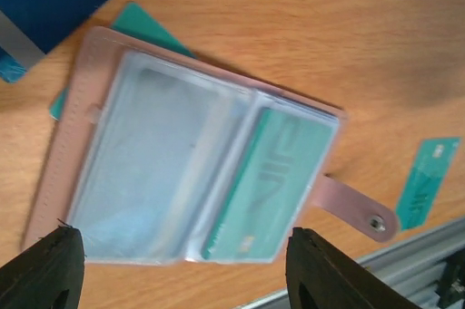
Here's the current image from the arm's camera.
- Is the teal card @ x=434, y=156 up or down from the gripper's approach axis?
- Down
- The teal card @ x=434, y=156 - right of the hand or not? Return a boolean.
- True
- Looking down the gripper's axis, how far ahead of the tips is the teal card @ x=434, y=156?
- 169 mm
